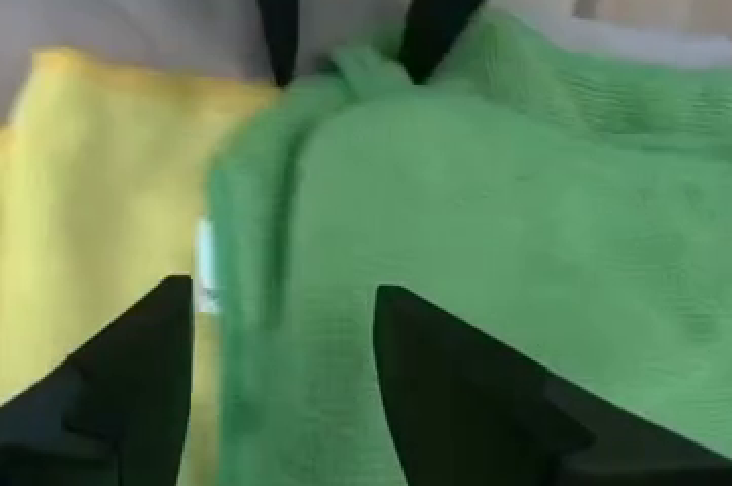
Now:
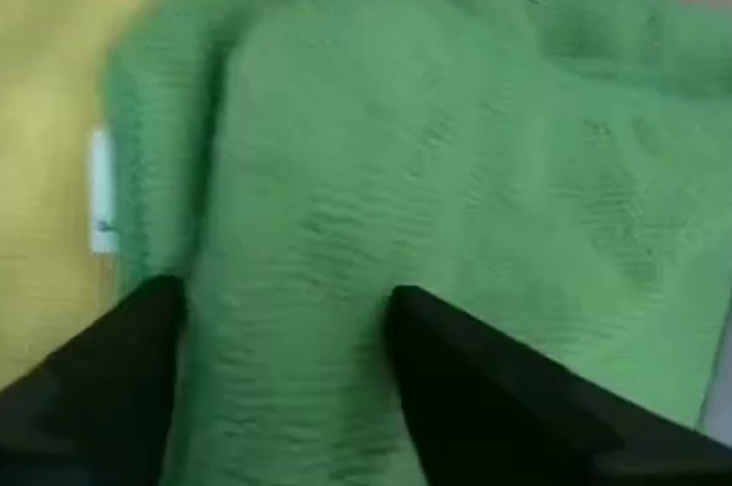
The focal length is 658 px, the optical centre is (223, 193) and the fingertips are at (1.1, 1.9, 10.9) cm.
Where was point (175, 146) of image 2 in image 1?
[258, 229]
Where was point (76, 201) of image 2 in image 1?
[189, 275]
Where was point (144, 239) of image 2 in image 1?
[238, 302]
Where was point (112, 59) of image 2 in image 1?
[213, 167]
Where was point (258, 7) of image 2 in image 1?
[320, 118]
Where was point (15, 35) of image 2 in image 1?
[145, 156]
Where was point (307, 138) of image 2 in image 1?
[359, 216]
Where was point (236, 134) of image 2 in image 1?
[302, 217]
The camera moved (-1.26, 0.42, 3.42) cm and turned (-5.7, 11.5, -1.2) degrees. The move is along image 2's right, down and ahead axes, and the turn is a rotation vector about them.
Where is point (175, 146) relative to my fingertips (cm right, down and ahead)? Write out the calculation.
In image 1: (258, 229)
Lens distortion: small
Without the rotation = (258, 229) rotated by (5.7, -11.5, 1.2) degrees = (125, 163)
Parallax in x = 125 - 175 = -50 px
Pixels from centre = 125 - 223 = -98 px
Depth = (focal length * move right - pixels from centre * move ahead) / parallax = (658 * (-1.26) - (-98) * 3.42) / (-50) = (-829.08 - (-335.16)) / (-50) = -493.92 / (-50) = 9.9 cm
Right of the camera = (x - centre x) * depth / focal length = (175 - 223) * 9.9 / 658 = -0.7 cm
Down from the camera = (y - centre y) * depth / focal length = (146 - 193) * 9.9 / 658 = -0.7 cm
Offset = (right, down, depth) - fingertips = (-0.7, -0.7, 9.9) - (1.1, 1.9, 10.9) = (-1.8, -2.6, -1.0) cm
If I closed now, would that point be between the fingertips? no
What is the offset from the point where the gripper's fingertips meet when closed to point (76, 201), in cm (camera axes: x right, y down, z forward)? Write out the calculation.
In image 1: (189, 275)
Lens distortion: small
Without the rotation = (189, 275) rotated by (5.7, -11.5, 1.2) degrees = (53, 208)
Parallax in x = 53 - 76 = -23 px
Pixels from centre = 53 - 223 = -170 px
Depth = (focal length * move right - pixels from centre * move ahead) / parallax = (658 * (-1.26) - (-170) * 3.42) / (-23) = (-829.08 - (-581.4)) / (-23) = -247.68 / (-23) = 10.8 cm
Right of the camera = (x - centre x) * depth / focal length = (76 - 223) * 10.8 / 658 = -2.4 cm
Down from the camera = (y - centre y) * depth / focal length = (201 - 193) * 10.8 / 658 = 0.1 cm
Offset = (right, down, depth) - fingertips = (-2.4, 0.1, 10.8) - (1.1, 1.9, 10.9) = (-3.5, -1.8, -0.1) cm
If I closed now, would that point be between the fingertips? maybe
